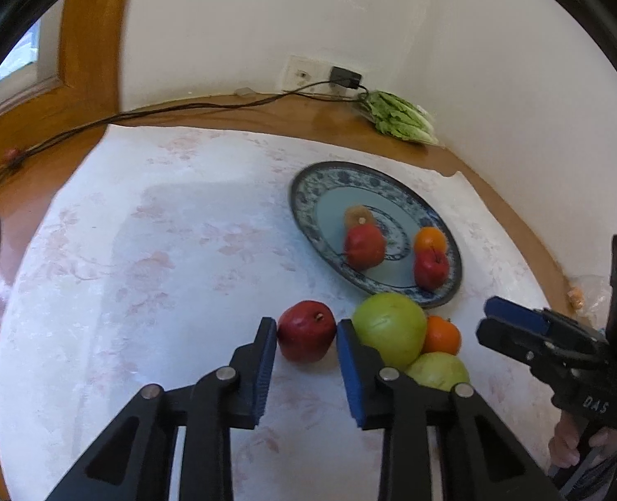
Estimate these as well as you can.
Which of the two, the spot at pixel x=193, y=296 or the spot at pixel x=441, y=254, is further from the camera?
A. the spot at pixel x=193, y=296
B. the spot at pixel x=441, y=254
B.
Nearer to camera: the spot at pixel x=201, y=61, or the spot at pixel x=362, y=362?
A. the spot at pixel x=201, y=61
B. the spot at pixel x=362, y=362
B.
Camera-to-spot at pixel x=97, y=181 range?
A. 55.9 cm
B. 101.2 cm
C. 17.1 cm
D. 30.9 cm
C.
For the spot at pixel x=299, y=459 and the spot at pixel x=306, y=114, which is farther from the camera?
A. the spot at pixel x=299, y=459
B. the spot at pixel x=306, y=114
B.
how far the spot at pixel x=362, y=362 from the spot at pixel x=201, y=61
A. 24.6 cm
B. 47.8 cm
B.
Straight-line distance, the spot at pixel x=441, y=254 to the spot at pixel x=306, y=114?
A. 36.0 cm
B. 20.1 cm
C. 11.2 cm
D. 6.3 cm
A.
